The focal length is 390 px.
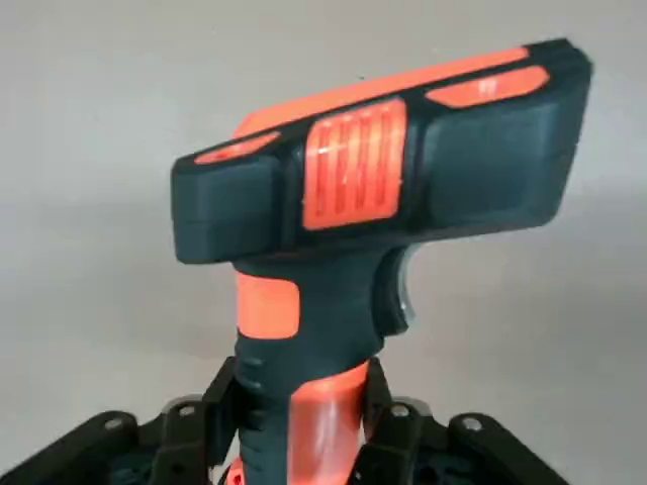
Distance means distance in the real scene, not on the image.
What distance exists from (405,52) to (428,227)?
1.203 ft

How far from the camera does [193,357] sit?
471mm

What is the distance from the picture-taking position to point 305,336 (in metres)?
0.110

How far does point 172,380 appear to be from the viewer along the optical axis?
47.9cm

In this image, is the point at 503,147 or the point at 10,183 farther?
the point at 10,183

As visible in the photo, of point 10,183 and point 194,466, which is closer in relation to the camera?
point 194,466

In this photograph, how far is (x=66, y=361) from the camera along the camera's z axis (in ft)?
1.611

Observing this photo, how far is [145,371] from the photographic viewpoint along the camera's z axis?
0.481 meters

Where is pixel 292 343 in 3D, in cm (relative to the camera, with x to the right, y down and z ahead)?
(-0.9, 2.7, 11.1)

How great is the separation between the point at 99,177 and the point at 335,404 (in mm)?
437

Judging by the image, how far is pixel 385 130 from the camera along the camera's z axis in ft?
0.264

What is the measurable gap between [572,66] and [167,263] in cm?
44.7

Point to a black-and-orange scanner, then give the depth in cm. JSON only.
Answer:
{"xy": [375, 192], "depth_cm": 8.4}

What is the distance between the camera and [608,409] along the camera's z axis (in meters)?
0.430

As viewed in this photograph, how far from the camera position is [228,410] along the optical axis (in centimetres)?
12.2

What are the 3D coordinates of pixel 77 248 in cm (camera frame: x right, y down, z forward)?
(-29.5, 0.0, 46.3)

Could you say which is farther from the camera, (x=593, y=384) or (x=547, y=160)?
(x=593, y=384)

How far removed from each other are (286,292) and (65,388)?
1.757 ft
